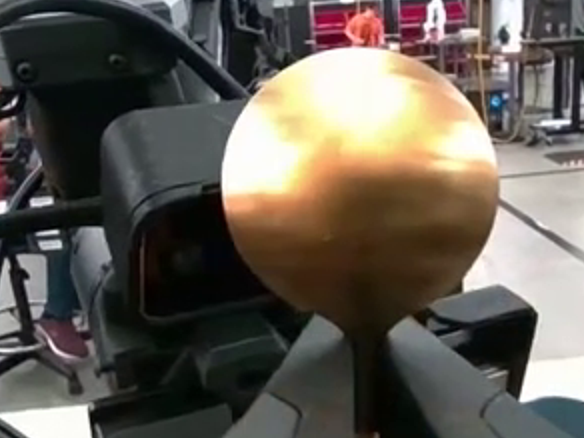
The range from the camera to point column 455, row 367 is 8 cm.
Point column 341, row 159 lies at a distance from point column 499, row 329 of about 12 cm.
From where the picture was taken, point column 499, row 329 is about 19 cm away.
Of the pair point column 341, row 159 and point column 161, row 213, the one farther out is point column 161, row 213.
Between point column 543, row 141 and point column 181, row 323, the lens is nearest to point column 181, row 323.
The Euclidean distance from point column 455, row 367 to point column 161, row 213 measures 9 cm.
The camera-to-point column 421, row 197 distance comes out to 9 cm.
